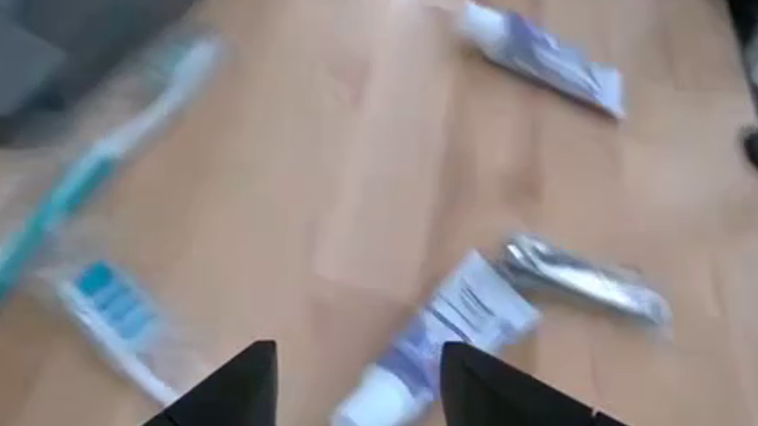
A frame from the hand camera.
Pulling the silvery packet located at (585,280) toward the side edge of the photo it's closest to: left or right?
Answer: right
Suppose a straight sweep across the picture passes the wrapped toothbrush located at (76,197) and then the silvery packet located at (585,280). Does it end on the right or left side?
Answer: right
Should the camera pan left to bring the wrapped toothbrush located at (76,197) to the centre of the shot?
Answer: yes
